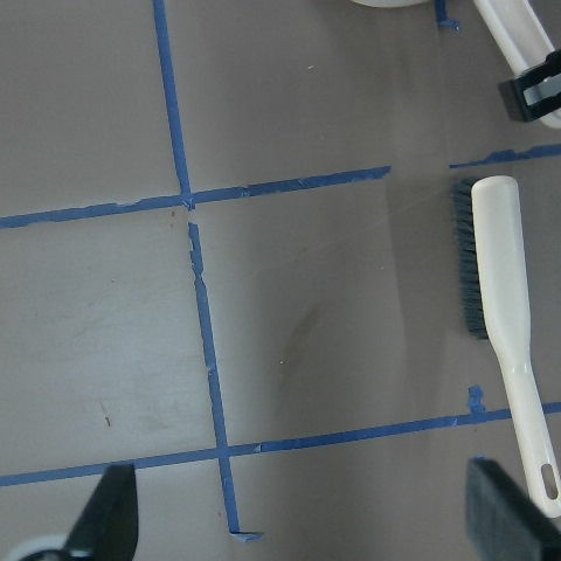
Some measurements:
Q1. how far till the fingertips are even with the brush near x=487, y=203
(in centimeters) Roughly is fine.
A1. 29 centimeters in the pointing direction.

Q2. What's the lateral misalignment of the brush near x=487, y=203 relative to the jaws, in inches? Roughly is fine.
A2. 7 inches to the right.

